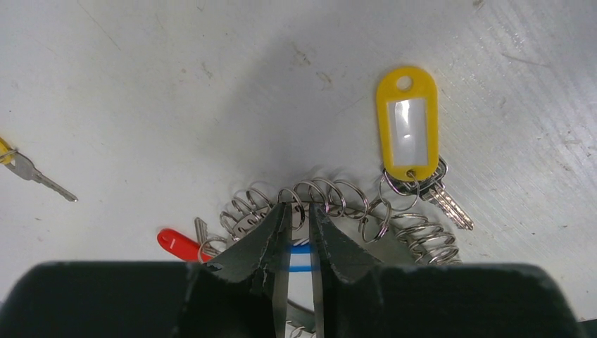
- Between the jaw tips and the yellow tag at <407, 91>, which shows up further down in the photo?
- the jaw tips
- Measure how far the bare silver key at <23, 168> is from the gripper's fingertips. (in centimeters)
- 20.4 cm
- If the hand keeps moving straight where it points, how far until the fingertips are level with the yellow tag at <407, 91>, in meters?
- 0.014 m
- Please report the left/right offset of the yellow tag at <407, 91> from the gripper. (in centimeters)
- 4.0 cm right
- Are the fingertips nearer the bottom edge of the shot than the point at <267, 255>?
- no
